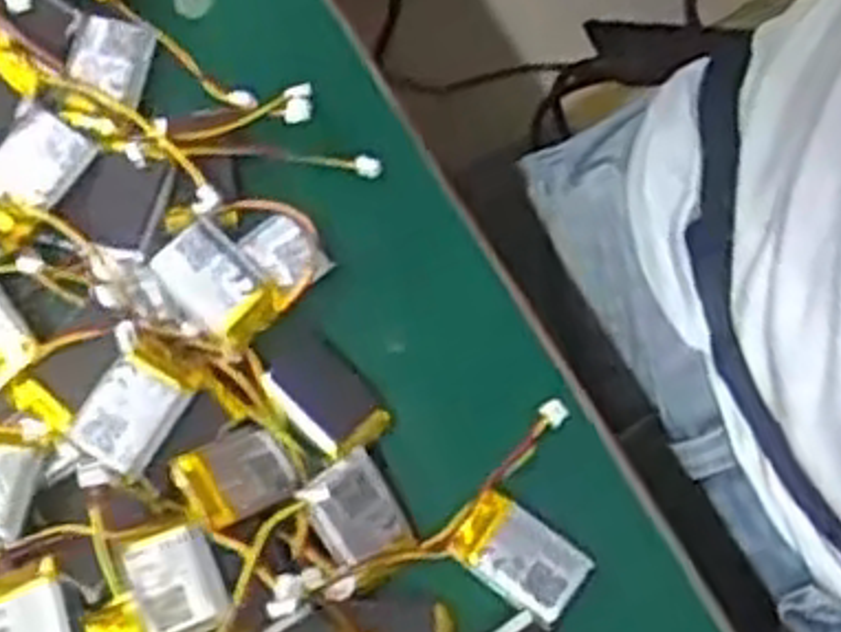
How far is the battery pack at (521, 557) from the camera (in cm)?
34.1
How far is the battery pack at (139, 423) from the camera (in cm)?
32.8
